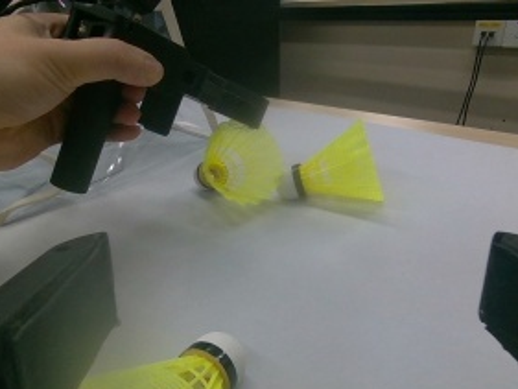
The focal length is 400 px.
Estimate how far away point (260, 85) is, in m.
1.343
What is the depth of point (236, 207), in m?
0.322
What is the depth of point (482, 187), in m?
0.321
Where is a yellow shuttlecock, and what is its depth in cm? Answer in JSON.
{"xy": [240, 168], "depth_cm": 30.1}
